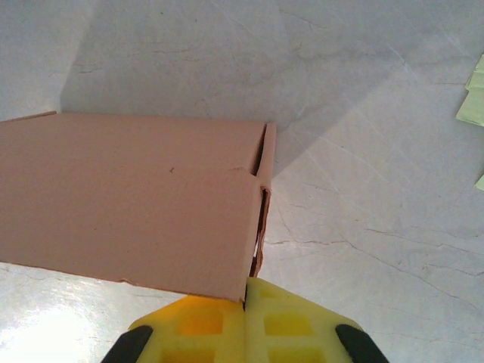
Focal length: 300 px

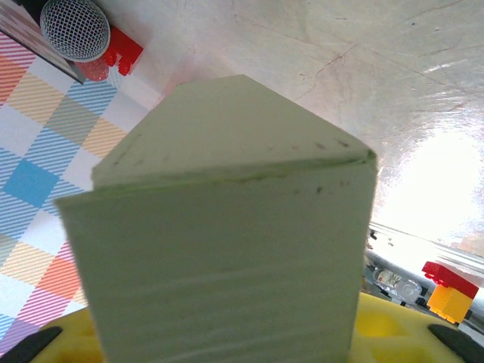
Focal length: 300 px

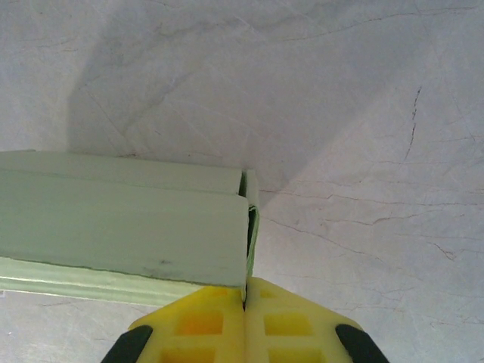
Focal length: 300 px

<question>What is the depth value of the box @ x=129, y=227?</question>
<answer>9.1 cm</answer>
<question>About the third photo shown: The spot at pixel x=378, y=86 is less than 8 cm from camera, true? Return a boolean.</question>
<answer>false</answer>
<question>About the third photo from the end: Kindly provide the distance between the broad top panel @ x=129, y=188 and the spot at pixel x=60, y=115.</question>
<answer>12.8 cm</answer>
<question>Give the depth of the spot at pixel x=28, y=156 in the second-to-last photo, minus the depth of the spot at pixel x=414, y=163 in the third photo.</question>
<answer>48.7 cm</answer>
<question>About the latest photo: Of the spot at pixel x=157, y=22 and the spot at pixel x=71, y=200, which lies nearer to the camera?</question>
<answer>the spot at pixel x=71, y=200</answer>
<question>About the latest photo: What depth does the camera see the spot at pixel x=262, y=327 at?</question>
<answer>6.5 cm</answer>
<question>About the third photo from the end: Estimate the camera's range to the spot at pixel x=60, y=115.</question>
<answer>19.0 cm</answer>
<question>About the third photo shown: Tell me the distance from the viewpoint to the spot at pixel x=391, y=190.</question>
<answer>19.5 cm</answer>
